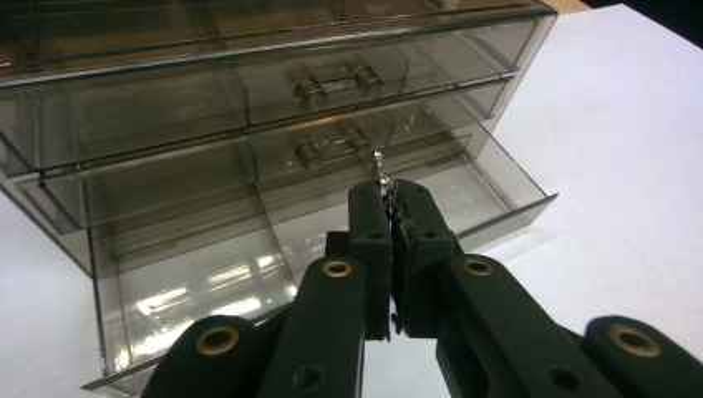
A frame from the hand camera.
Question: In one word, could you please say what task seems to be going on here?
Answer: Storing

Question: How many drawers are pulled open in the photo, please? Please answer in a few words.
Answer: One drawer

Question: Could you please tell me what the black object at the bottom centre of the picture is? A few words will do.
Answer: A robot gripper

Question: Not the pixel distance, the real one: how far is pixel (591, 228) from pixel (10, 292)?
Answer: 0.319 m

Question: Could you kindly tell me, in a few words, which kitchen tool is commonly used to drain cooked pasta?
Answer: A colander

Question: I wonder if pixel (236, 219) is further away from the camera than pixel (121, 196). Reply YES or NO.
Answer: YES

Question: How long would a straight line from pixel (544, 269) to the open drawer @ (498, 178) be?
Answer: 0.062 m

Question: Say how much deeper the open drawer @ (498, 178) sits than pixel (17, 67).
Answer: 0.133 m

